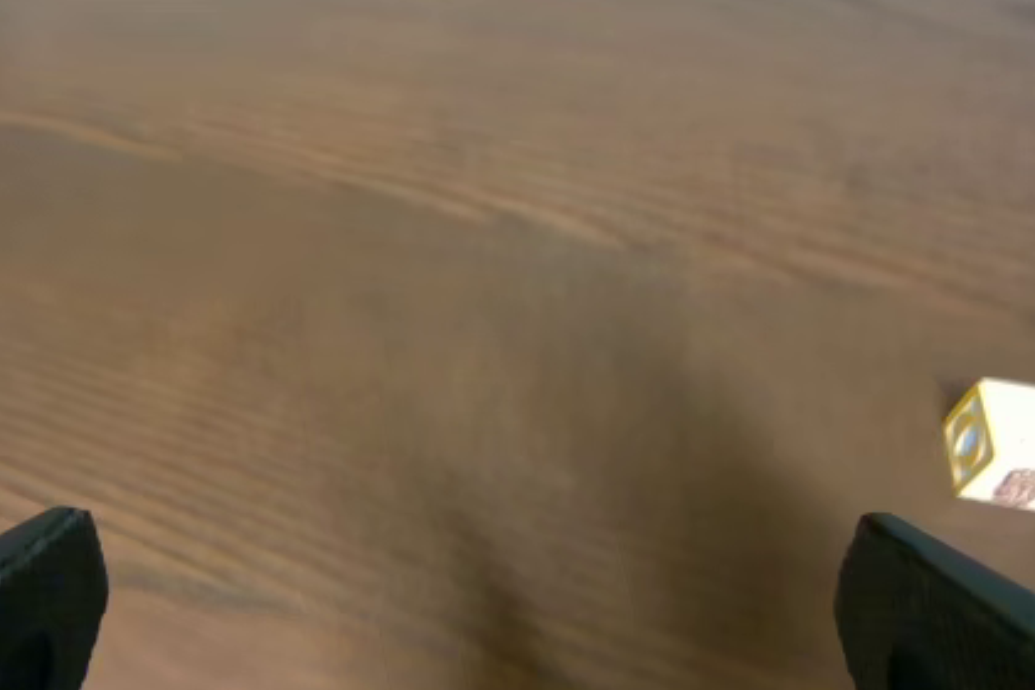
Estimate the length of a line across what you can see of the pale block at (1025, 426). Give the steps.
Physical span ≈ 4.1 cm
Opposite edges: (1013, 506), (1032, 384)
Apparent span = √((1032 - 1013)² + (506 - 384)²) = 123 px
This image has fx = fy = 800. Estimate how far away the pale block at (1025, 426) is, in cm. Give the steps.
Depth = focal length × physical span / apparent span = 800 × 4.1 / 123 = 26.7 cm
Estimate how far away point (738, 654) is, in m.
0.24
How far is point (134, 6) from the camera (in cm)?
48.5
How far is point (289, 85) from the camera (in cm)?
43.0
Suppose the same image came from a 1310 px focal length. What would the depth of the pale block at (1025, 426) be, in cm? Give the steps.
Depth = focal length × physical span / apparent span = 1310 × 4.1 / 123 = 43.7 cm
